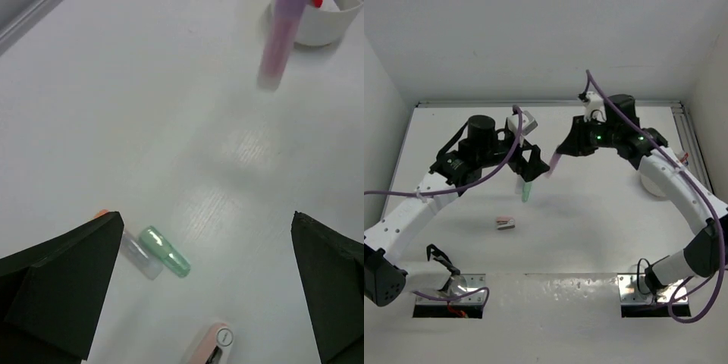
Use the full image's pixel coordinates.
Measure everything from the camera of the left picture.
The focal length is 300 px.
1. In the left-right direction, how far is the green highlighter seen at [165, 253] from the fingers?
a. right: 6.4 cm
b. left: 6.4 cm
b
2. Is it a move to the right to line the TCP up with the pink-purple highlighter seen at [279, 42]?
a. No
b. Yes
b
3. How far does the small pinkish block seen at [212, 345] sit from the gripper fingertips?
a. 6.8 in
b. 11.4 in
b
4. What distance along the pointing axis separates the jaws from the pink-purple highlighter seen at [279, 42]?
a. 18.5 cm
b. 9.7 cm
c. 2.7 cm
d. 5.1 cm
a
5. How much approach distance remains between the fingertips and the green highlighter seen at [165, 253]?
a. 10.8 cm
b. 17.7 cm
a
